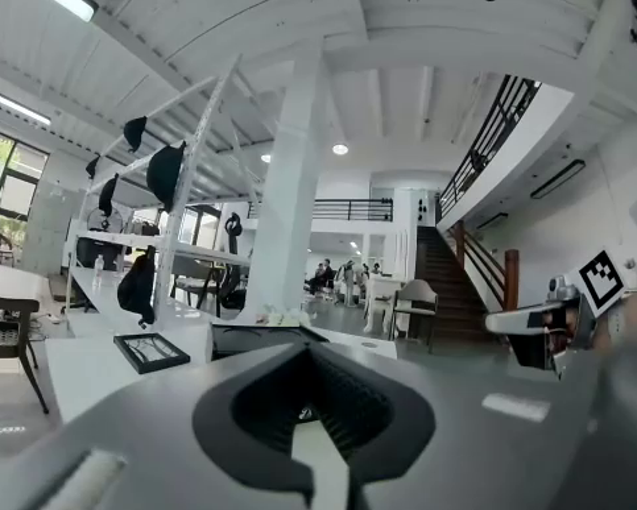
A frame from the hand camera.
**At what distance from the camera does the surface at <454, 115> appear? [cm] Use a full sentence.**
The z-distance from the camera to the surface at <454, 115> is 463.0 cm.

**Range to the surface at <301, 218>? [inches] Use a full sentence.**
In camera coordinates, the surface at <301, 218> has a depth of 40.6 in.

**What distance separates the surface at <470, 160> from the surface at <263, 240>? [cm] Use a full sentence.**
The 3D distance between the surface at <470, 160> and the surface at <263, 240> comes to 539.4 cm.

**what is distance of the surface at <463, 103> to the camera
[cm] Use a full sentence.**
The distance from the camera to the surface at <463, 103> is 411.0 cm.

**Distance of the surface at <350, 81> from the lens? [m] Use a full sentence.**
The surface at <350, 81> sits 3.903 m from the camera.

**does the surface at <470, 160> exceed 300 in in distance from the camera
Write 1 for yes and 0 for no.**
0

